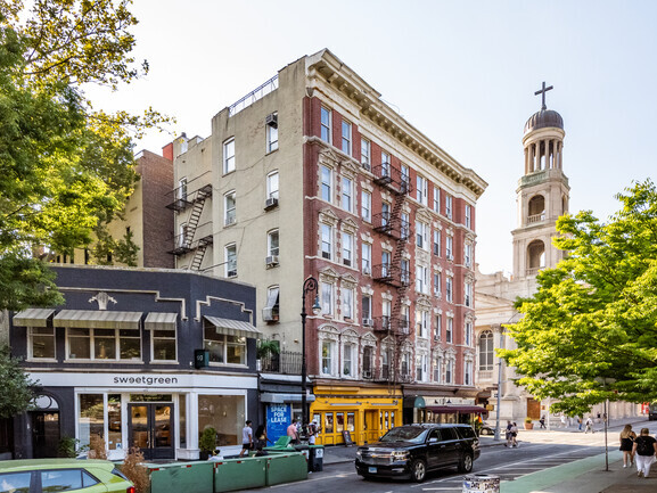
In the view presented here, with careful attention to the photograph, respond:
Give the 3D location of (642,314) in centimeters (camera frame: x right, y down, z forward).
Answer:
(812, 177, 1416)

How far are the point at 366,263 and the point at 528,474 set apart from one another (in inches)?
695

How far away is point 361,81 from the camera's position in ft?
111

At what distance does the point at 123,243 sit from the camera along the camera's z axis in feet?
122

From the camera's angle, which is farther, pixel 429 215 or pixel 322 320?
pixel 429 215

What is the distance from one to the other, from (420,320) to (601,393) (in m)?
24.8

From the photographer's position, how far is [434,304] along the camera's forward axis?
42.3 metres

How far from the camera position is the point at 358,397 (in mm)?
32593

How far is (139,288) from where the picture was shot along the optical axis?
22.6m

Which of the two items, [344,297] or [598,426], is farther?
[598,426]

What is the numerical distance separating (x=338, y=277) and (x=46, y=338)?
51.7 feet

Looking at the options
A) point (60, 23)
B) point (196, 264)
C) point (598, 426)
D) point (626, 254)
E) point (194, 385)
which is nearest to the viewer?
point (60, 23)

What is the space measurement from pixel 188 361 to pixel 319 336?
30.3 feet

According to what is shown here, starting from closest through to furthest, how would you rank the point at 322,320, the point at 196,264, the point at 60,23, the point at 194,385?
the point at 60,23 → the point at 194,385 → the point at 322,320 → the point at 196,264

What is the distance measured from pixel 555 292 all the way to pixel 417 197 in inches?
953

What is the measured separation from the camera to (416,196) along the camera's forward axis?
4061cm

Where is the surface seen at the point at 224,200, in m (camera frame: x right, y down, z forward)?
(-6.66, -2.93, 35.89)

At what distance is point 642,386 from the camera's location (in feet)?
47.3

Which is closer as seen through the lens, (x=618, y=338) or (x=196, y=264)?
(x=618, y=338)

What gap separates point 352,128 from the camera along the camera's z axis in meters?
34.5

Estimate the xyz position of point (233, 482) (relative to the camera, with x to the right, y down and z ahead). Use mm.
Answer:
(-2689, 6712, 15873)

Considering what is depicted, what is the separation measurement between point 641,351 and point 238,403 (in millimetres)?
17049

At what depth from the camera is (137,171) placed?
39.4m
